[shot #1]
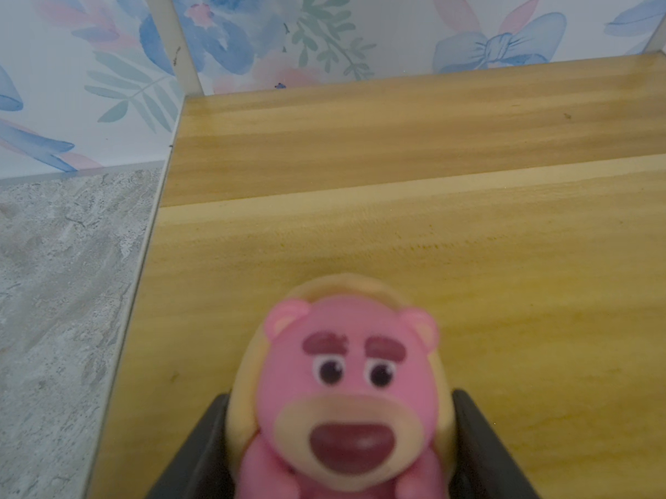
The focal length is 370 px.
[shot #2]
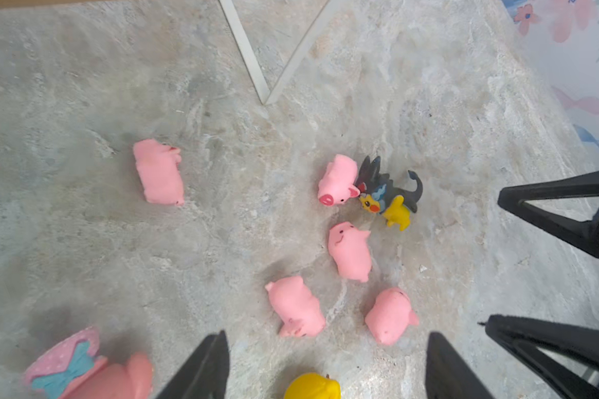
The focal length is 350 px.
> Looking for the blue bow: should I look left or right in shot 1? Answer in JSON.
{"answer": "right"}
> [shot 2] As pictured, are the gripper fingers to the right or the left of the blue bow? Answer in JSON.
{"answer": "right"}
